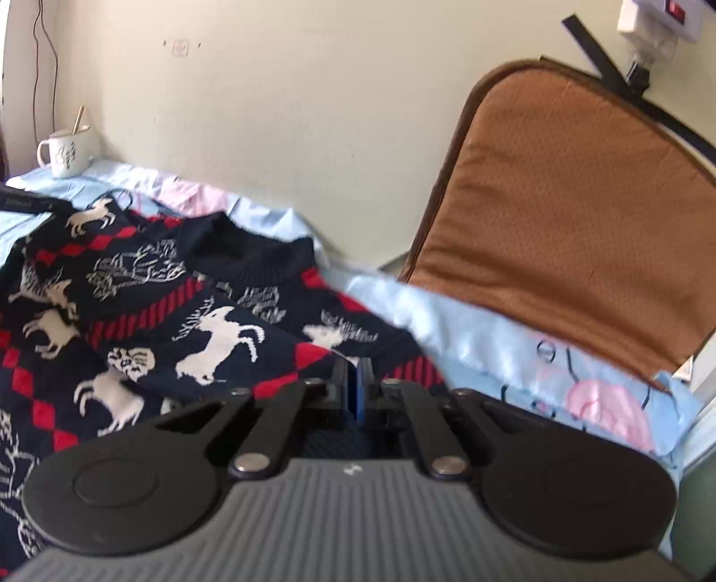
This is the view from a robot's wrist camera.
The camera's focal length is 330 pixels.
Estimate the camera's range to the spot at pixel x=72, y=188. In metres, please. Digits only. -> 0.401
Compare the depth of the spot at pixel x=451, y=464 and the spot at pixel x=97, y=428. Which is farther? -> spot at pixel x=97, y=428
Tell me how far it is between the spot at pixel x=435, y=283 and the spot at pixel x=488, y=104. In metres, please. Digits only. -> 0.183
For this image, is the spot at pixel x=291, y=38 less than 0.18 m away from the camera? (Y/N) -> N
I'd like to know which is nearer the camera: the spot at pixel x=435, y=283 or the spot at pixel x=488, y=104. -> spot at pixel x=488, y=104
